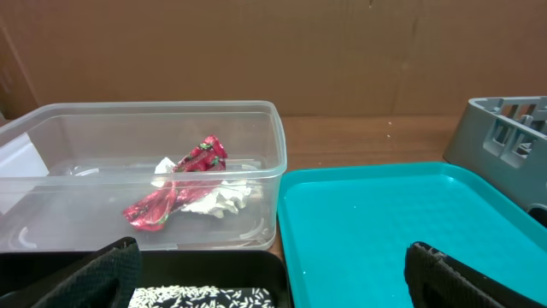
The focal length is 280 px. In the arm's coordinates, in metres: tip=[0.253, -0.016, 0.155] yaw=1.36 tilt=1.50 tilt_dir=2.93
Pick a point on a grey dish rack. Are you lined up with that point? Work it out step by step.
Grey dish rack: pixel (498, 144)
Going straight down, the gripper lands: below the picture
Gap right in the picture ≈ 0.317 m
Gap up in the picture ≈ 0.276 m
Picture right, in the arm's axes = (cos(yaw), sin(yaw)) = (cos(1.36), sin(1.36)) = (0.209, 0.978)
Picture up, in the arm's axes = (-sin(yaw), cos(yaw)) = (-0.978, 0.209)
Move = gap right × picture right + gap up × picture up = 0.317 × (0.209, 0.978) + 0.276 × (-0.978, 0.209) = (-0.204, 0.368) m
New position = tip + move = (0.253, -0.016) + (-0.204, 0.368) = (0.049, 0.352) m
Distance to move = √((-0.204)² + 0.368²) = 0.421 m
Lined up (within 0.02 m)? 0.421 ≥ 0.02, so no
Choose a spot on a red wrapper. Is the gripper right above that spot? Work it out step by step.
Red wrapper: pixel (147, 214)
Going straight down, the gripper lands: below the picture
Gap right in the picture ≈ -0.121 m
Gap up in the picture ≈ 0.139 m
Picture right, in the arm's axes = (cos(yaw), sin(yaw)) = (cos(1.36), sin(1.36)) = (0.209, 0.978)
Picture up, in the arm's axes = (-sin(yaw), cos(yaw)) = (-0.978, 0.209)
Move = gap right × picture right + gap up × picture up = -0.121 × (0.209, 0.978) + 0.139 × (-0.978, 0.209) = (-0.161, -0.089) m
New position = tip + move = (0.253, -0.016) + (-0.161, -0.089) = (0.092, -0.105) m
Distance to move = √((-0.161)² + (-0.089)²) = 0.184 m
Lined up (within 0.02 m)? 0.184 ≥ 0.02, so no
